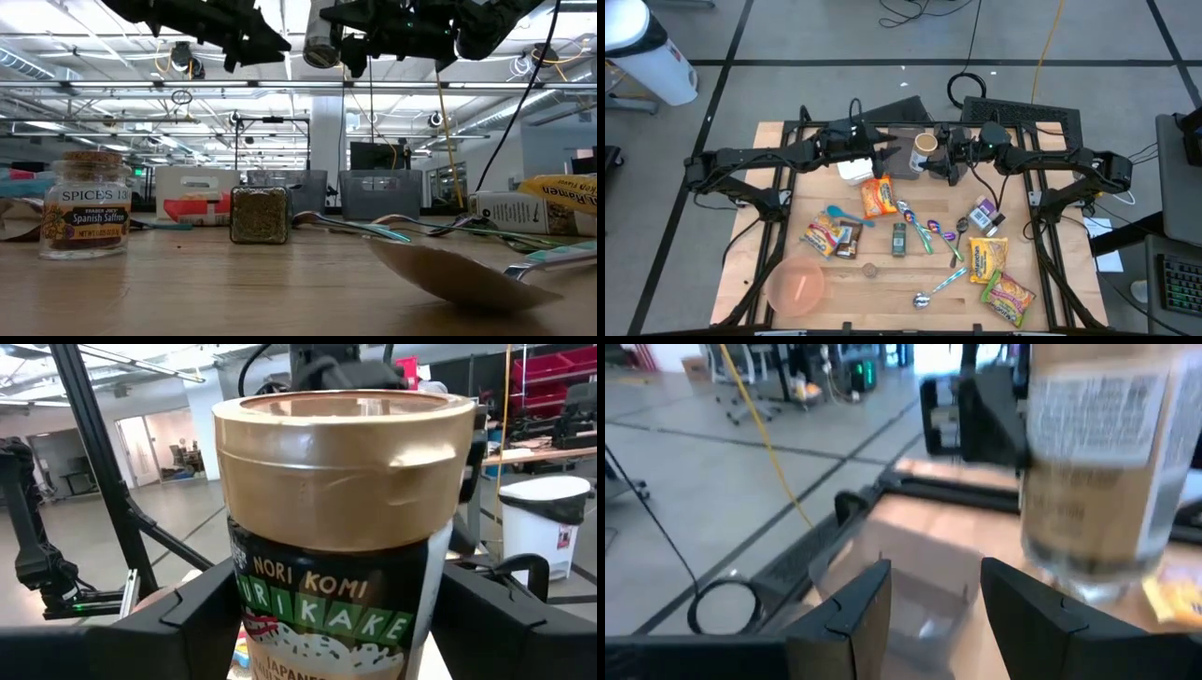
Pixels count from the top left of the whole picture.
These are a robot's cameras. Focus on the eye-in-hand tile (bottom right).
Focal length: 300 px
How far off is point <870, 553> from the jar @ <1100, 466>? Answer in cm. Answer in JSON. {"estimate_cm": 40.1}
What distance separates point <1045, 564> from point <975, 537>? Answer in cm. Answer in JSON. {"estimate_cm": 41.3}
Could you check if point <775, 406> is closer to the camera than 300 cm? Answer in JSON. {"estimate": false}
the depth at the jar @ <1100, 466>? Answer in cm. Answer in JSON. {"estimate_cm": 10.4}
Tell me the distance between the camera and point <636, 390>. Answer in cm. Answer in JSON. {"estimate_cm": 481.2}
Tell me how far into the scene point <1121, 397> sits, measured from the camera. Answer in cm. Answer in JSON. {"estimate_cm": 9.3}
Give the depth of point <1045, 564> relative to the camera. Answer in cm. Answer in JSON. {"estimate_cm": 13.3}
